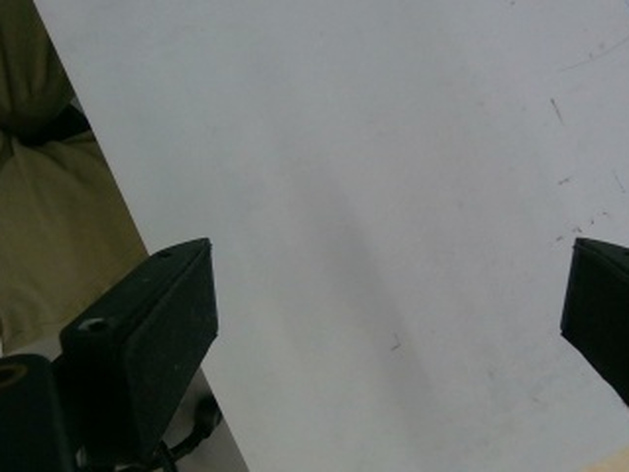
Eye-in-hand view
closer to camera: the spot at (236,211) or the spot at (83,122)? The spot at (236,211)
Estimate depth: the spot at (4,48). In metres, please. 0.411 m
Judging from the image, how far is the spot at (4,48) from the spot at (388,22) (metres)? 0.369 m
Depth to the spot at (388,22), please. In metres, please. 0.237 m
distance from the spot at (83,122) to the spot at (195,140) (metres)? 0.304 m
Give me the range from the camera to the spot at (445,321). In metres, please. 0.225 m
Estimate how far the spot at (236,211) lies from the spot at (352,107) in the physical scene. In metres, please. 0.086 m
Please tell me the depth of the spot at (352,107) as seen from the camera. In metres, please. 0.236 m
